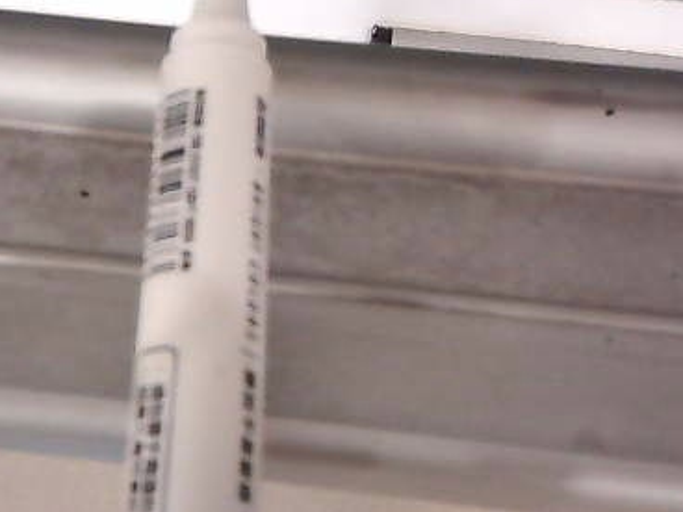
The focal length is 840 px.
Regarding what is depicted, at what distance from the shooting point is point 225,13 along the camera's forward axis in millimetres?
108

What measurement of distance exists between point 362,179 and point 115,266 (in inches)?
1.60

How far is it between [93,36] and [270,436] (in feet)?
0.24

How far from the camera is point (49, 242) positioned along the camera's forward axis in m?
0.12

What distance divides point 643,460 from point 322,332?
45 millimetres

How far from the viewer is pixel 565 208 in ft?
0.44

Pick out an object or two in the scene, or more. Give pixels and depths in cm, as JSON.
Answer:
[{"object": "tray", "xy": [550, 264], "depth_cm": 12.9}, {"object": "marker", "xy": [199, 358], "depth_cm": 9.0}]

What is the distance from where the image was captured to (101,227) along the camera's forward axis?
4.98 inches

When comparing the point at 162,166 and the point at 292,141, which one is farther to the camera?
the point at 292,141

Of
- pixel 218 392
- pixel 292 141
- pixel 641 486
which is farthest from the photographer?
pixel 292 141

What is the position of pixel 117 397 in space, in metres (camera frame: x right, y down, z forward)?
(-0.030, 0.019, 0.110)

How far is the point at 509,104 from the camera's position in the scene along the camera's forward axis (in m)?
0.14

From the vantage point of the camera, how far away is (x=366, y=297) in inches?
4.83

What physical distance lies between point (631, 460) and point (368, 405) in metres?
0.03

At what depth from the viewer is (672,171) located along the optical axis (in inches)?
5.41

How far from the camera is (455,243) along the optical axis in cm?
12.9

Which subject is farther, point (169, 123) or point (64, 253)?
point (64, 253)

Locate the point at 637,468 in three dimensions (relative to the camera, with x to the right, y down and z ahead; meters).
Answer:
(0.038, 0.027, 0.112)
